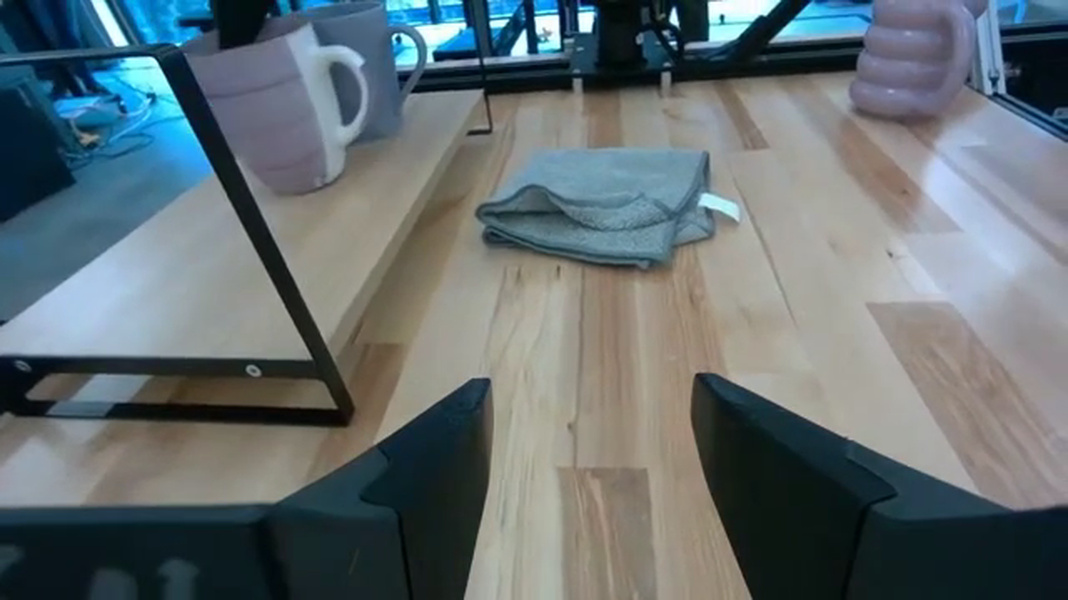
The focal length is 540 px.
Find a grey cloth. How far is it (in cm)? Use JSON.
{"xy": [598, 205], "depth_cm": 39.1}
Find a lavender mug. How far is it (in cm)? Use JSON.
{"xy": [264, 82], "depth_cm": 32.8}
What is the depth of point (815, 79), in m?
0.63
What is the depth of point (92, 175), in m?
2.90
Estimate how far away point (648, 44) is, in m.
0.69
